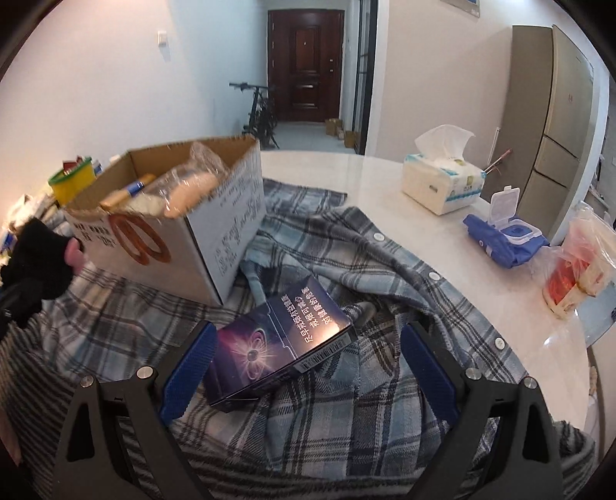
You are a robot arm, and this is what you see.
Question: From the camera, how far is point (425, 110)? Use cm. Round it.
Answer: 115 cm.

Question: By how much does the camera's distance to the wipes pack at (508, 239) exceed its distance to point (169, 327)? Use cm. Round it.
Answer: 5 cm.

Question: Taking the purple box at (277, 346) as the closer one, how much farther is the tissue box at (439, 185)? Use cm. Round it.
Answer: 16 cm.

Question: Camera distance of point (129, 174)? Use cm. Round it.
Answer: 24 cm.

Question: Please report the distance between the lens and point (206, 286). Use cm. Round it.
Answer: 16 cm.

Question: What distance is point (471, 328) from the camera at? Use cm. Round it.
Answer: 17 cm.

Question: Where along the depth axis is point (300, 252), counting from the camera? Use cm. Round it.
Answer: 24 cm.

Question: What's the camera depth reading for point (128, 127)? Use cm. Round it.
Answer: 74 cm.

